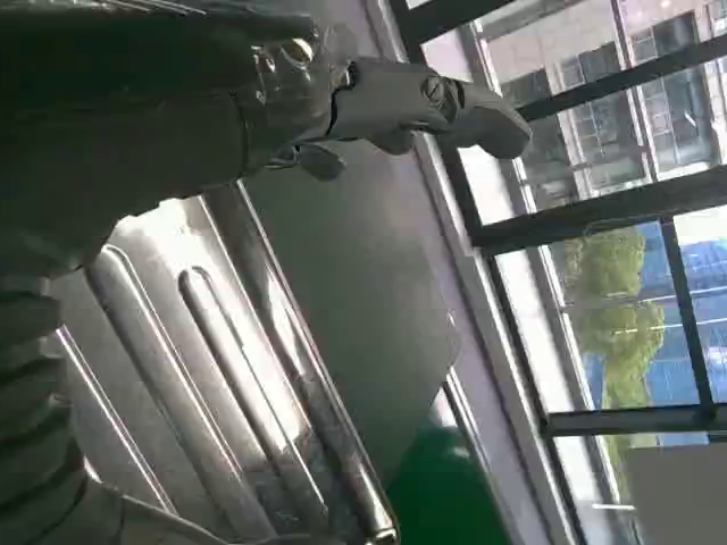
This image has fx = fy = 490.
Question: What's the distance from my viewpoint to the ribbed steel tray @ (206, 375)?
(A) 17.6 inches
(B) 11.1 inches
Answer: B

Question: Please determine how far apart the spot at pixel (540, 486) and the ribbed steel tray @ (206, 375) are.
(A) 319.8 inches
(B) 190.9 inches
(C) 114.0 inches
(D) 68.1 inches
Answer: C

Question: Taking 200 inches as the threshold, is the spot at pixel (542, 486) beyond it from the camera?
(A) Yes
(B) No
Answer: B

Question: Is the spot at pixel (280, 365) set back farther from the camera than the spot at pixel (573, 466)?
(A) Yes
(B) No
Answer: B

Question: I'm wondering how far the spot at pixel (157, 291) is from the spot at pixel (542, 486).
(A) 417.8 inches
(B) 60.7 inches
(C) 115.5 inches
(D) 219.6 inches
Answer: C

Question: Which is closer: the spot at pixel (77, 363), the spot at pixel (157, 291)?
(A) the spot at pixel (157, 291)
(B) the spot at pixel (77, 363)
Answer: B

